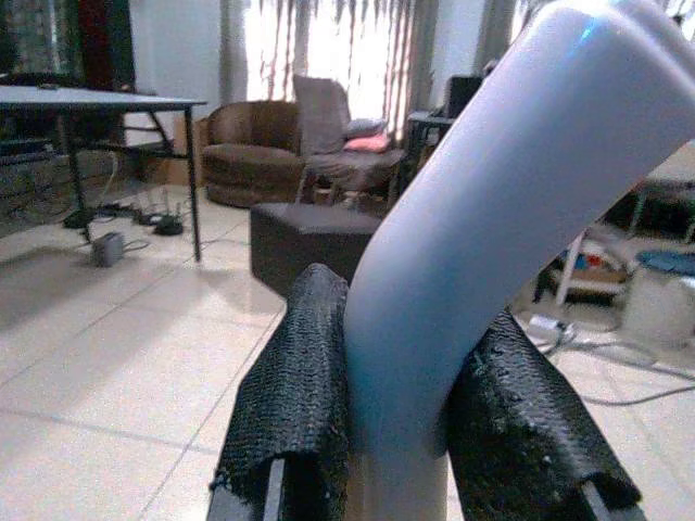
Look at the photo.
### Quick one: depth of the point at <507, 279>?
2.5 inches

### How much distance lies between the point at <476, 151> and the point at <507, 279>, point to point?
0.7 inches

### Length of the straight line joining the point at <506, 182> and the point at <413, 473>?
2.0 inches

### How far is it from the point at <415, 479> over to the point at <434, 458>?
0.2 inches

